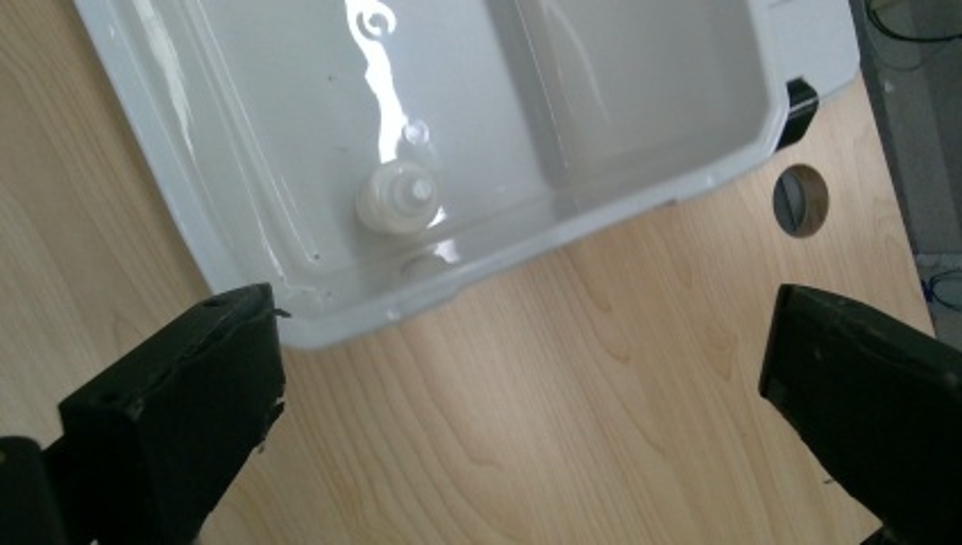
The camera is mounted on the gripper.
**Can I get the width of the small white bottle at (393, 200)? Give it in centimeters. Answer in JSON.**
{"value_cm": 3.8}

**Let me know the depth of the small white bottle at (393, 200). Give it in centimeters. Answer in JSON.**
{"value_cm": 23.8}

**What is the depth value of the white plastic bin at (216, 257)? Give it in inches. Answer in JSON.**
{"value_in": 4.4}

